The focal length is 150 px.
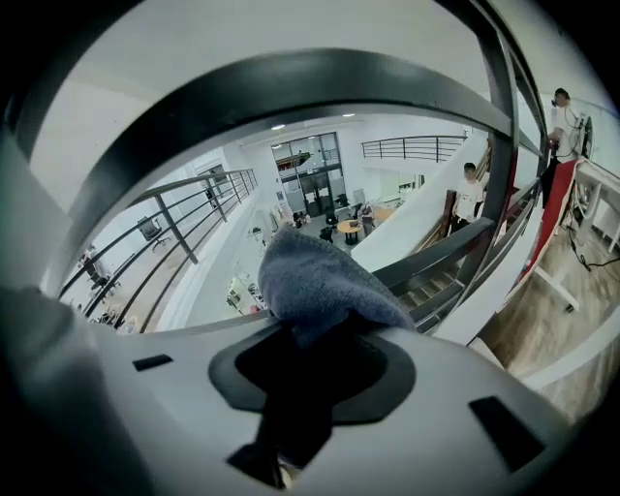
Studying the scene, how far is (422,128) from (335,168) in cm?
565.2

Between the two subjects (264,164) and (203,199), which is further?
(264,164)

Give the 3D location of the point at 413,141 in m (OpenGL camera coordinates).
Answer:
(4.320, 4.278, -4.657)

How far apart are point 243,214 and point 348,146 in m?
8.232

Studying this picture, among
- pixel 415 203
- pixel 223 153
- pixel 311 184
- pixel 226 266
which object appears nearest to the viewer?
pixel 226 266

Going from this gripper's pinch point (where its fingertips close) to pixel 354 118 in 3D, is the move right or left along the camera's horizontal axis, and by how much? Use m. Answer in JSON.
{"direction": "right", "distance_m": 2.396}

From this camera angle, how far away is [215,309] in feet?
4.123

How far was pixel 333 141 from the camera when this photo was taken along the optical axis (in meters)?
8.054

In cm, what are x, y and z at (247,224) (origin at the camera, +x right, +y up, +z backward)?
(-146.6, 46.2, -327.6)

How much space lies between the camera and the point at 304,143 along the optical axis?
25.713ft

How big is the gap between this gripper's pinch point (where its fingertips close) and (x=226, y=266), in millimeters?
2025

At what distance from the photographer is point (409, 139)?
4.747 m

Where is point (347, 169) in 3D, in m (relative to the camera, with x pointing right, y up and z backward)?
(2.403, 4.833, -8.722)

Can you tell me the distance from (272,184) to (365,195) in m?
6.305

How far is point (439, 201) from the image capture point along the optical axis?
7.715ft

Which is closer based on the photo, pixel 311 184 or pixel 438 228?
pixel 438 228

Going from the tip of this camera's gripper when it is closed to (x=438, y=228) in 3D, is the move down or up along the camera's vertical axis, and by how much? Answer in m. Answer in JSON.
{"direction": "up", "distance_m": 0.404}

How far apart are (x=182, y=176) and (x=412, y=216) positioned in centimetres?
667.0

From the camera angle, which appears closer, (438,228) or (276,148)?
(438,228)

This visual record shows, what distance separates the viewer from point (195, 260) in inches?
60.83

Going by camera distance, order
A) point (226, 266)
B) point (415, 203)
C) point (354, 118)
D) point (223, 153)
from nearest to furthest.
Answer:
point (226, 266) → point (415, 203) → point (223, 153) → point (354, 118)

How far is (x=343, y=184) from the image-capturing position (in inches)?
373.49

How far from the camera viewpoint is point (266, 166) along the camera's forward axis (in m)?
7.612

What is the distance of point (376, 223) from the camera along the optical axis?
19.973 ft

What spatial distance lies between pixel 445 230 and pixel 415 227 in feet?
3.700

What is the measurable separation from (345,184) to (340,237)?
4254 mm

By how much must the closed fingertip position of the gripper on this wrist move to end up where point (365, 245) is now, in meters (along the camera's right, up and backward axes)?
(0.945, 0.025, -2.276)
